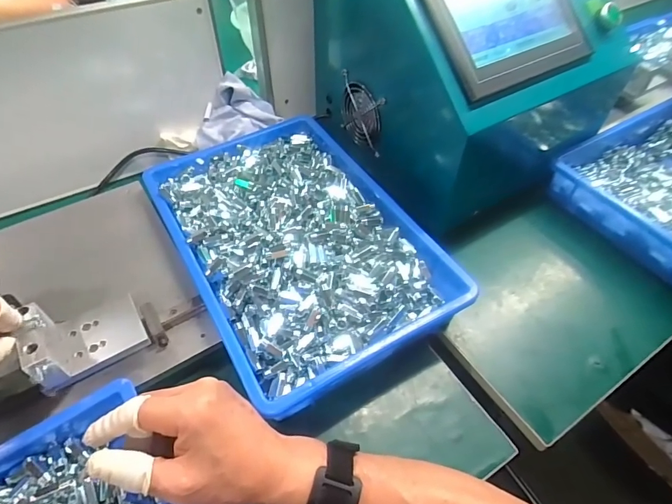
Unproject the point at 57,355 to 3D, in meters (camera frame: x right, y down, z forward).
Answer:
(-0.245, 0.091, 0.373)

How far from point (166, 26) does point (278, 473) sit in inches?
20.31

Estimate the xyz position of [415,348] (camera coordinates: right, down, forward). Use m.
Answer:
(0.082, 0.099, 0.436)

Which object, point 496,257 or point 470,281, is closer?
point 470,281

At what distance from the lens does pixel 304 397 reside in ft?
1.175

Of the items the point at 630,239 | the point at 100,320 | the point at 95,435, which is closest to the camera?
the point at 95,435

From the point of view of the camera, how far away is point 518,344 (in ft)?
1.505

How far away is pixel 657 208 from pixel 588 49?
0.721 ft

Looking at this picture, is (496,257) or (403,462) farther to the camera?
(496,257)

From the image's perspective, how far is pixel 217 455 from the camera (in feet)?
0.949

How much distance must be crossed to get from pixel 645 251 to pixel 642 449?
0.371 m

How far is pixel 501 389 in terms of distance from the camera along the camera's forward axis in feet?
1.411

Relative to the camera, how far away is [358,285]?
43.9cm

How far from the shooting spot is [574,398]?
16.37 inches

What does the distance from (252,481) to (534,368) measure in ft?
1.013

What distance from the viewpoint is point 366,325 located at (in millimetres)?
429

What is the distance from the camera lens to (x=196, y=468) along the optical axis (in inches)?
11.20

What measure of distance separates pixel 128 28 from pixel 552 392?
624 millimetres

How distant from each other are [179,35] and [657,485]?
0.985 metres

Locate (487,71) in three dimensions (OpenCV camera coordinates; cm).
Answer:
(15.4, -18.3, 42.9)

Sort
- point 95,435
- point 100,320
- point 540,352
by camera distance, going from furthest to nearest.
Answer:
point 540,352
point 100,320
point 95,435

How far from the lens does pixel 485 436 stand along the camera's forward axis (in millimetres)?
397
